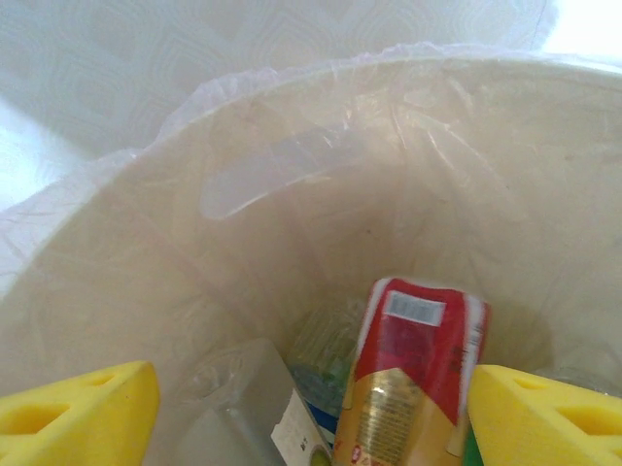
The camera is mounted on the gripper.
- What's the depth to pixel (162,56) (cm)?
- Somewhere near 22.7cm.
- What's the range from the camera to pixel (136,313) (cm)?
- It's about 15.7cm away.
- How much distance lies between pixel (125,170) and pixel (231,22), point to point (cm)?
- Best guess: 12.9cm.
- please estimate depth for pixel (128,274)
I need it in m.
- 0.148m from the camera.
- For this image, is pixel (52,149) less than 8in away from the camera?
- no
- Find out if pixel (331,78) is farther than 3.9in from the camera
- yes
